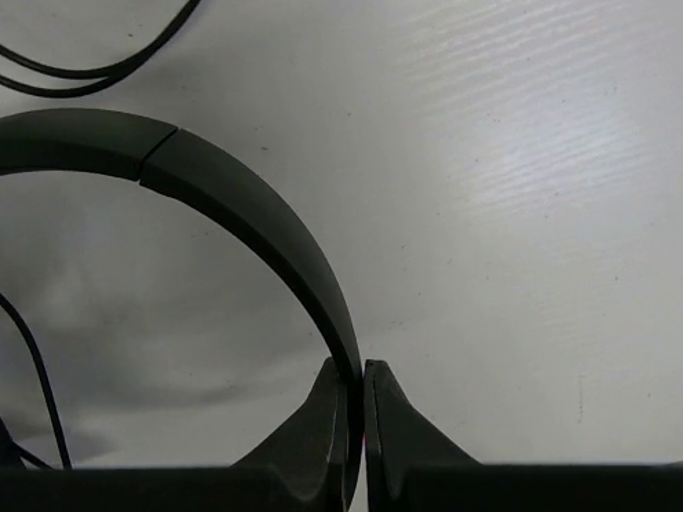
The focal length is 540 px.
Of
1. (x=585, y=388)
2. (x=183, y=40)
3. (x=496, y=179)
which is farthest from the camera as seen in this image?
(x=585, y=388)

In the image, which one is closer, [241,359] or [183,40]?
[183,40]

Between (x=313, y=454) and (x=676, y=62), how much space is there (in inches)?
7.30

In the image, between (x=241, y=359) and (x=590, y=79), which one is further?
(x=241, y=359)

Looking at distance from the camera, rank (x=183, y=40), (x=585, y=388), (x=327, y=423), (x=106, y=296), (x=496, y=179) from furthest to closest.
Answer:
(x=585, y=388) → (x=106, y=296) → (x=496, y=179) → (x=183, y=40) → (x=327, y=423)

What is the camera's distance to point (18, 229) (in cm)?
21.4

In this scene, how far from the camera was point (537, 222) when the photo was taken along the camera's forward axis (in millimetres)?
213

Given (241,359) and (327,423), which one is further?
(241,359)

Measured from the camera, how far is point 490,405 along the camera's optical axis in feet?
0.862

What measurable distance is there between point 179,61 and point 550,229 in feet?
0.493

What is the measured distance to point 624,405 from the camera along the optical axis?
26.4cm

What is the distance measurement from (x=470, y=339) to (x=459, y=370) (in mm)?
19

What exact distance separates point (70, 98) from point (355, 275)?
0.121 m

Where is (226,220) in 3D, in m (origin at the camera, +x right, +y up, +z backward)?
(-0.021, 0.006, -0.099)

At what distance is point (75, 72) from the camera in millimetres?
185

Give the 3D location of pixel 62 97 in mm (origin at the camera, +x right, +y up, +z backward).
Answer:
(-93, 53, -188)

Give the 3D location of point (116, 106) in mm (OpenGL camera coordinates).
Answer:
(-77, 51, -191)

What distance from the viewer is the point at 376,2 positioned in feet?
0.575

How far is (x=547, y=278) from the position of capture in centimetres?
22.6

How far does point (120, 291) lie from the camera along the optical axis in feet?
0.748

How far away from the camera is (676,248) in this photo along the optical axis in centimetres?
21.9

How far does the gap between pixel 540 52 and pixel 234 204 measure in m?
0.134

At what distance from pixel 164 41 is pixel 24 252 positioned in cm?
10.4
